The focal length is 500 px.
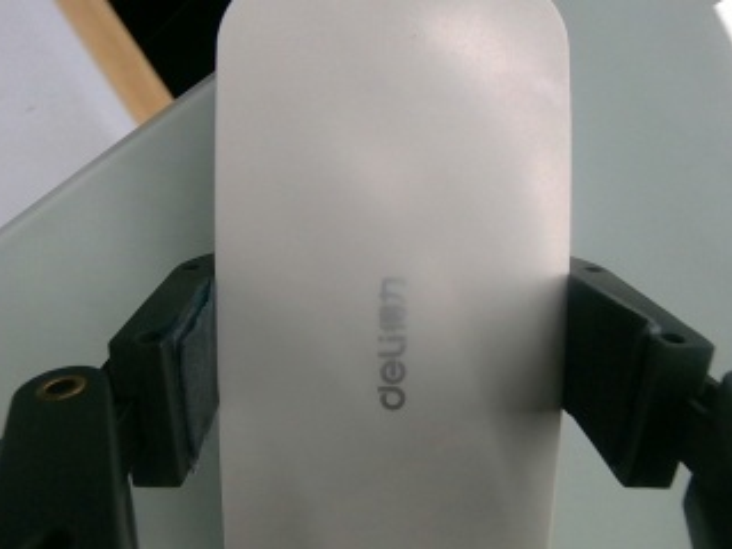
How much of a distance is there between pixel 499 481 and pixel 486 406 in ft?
0.05

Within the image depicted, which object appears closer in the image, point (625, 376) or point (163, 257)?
point (625, 376)

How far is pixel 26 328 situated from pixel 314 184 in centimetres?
8.4

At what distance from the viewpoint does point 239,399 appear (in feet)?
0.29

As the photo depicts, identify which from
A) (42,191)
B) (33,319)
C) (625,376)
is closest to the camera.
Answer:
(625,376)

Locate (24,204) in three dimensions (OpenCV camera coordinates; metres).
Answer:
(-0.182, -0.037, 0.254)

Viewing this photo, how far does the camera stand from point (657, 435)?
0.08 meters

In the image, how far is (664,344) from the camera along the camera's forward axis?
0.238 ft

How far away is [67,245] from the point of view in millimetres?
115

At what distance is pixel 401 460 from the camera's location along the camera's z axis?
3.58 inches

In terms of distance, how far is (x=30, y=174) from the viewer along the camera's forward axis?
0.27 metres

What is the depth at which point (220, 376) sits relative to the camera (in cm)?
8.9

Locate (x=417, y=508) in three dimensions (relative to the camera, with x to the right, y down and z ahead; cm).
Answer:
(0.9, 4.3, 9.2)

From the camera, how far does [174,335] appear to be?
0.07 metres

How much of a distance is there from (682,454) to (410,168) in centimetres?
6.1

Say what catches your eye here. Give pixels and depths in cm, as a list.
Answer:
- white eraser (392,261): 8.9 cm

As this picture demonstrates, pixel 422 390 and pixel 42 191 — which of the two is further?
pixel 42 191
